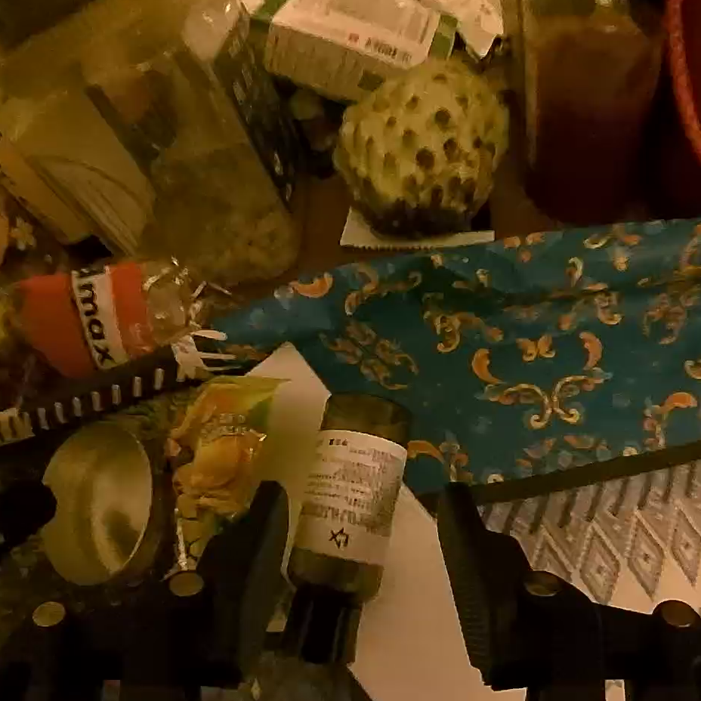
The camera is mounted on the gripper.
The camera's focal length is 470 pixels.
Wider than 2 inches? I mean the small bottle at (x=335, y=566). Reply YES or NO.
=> NO
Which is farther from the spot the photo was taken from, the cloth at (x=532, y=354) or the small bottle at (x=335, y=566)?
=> The cloth
